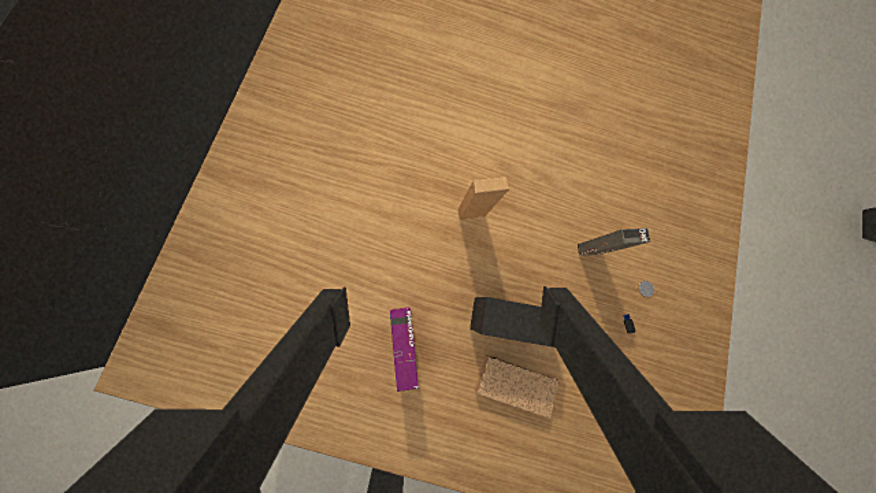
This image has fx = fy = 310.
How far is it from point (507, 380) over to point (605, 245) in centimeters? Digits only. 20.0
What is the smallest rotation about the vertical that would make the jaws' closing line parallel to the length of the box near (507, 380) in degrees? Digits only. 19
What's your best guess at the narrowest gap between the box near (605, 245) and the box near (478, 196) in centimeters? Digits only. 13.5
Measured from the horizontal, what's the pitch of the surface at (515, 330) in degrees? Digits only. 0
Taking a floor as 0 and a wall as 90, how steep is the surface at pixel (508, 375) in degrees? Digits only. 0
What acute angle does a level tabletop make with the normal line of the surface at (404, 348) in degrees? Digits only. 90
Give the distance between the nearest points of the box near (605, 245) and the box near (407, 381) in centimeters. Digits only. 24.2
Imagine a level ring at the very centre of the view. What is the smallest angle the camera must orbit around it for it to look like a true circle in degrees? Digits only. 11
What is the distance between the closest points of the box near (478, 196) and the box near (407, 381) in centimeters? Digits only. 13.3
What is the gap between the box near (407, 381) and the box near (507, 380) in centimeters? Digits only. 7.5
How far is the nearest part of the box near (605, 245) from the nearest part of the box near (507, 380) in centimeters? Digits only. 16.5
